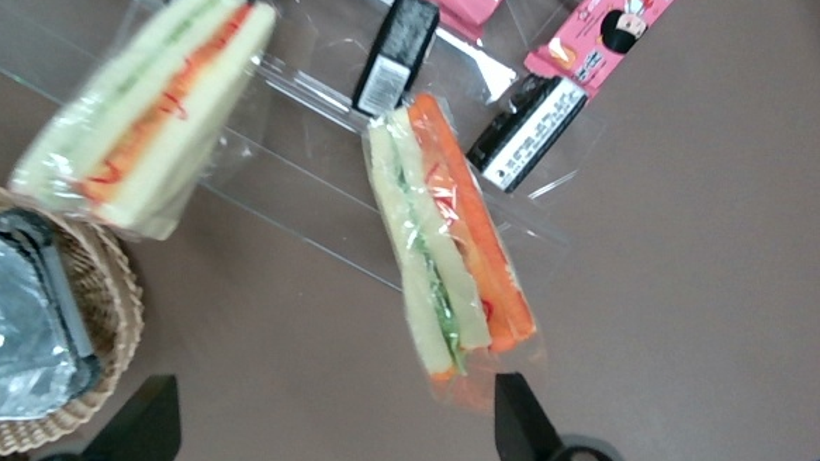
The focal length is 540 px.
1. Is the arm lined up on the sandwich at (449, 243), give or take 1.9 cm? True or false?
False.
2. How much distance separates the camera from the sandwich at (449, 243) in centimetres? Just the number.
25.0
